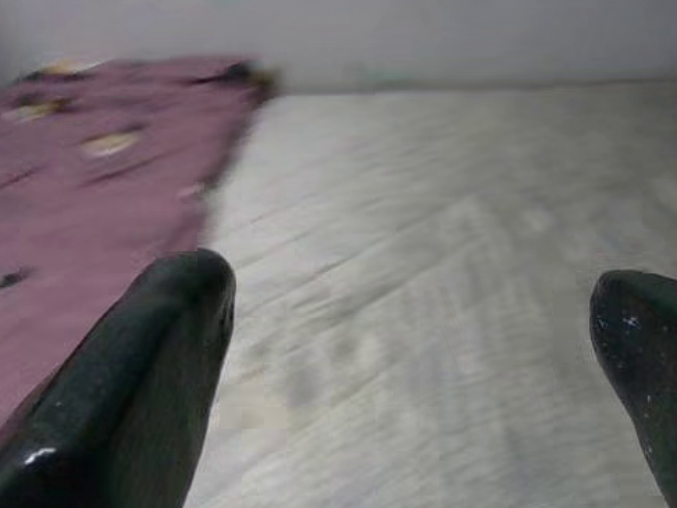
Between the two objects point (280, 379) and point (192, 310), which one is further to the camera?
point (280, 379)

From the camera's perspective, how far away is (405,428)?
54.5 cm

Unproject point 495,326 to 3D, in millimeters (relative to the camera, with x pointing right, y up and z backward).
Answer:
(184, -86, -653)

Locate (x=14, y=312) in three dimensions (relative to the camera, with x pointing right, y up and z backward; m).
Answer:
(-0.389, -0.071, -0.712)

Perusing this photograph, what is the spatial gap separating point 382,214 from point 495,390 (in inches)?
14.89

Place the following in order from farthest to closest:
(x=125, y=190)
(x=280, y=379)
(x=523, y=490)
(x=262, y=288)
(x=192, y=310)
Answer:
(x=125, y=190) > (x=262, y=288) > (x=280, y=379) > (x=523, y=490) > (x=192, y=310)

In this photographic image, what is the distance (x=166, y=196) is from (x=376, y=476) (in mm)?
591

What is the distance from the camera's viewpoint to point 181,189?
0.932 m

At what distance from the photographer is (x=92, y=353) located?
6.9cm

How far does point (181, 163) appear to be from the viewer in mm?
1007

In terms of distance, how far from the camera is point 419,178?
975 mm

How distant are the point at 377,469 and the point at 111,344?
0.481 m

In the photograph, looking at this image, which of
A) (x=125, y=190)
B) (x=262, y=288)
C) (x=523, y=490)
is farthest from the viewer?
(x=125, y=190)

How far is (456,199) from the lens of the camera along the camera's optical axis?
0.907 metres

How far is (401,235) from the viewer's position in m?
0.828

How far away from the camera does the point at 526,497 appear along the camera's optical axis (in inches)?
18.66

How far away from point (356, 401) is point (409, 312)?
14.9cm

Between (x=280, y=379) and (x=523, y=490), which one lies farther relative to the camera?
(x=280, y=379)

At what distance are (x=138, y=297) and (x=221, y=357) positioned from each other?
0.023 m

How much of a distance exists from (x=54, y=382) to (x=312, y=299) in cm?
65.8

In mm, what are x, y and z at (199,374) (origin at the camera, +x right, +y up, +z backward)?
(-21, -18, -87)

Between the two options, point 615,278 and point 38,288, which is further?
point 38,288

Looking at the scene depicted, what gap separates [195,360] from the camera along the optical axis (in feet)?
0.278
